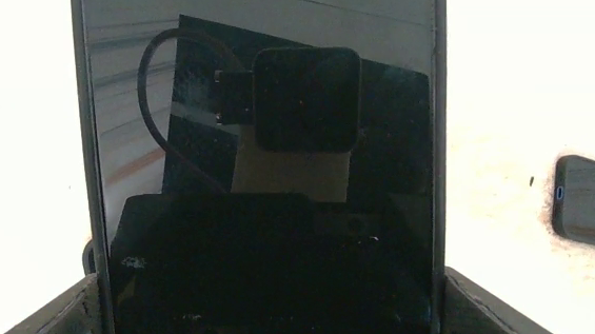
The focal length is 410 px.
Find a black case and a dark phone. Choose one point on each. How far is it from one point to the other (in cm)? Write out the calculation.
Black case: at (260, 57), depth ≈ 8.0 cm
Dark phone: at (582, 199), depth ≈ 35.4 cm
Offset in the image plane ≈ 28.8 cm
Depth offset = 35.4 - 8.0 = 27.4 cm
Total distance = √(offset in the image plane² + depth offset²) = √(28.8² + 27.4²) = 39.8 cm
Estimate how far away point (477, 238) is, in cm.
32.6
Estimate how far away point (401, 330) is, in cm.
8.2
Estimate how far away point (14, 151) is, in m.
0.235
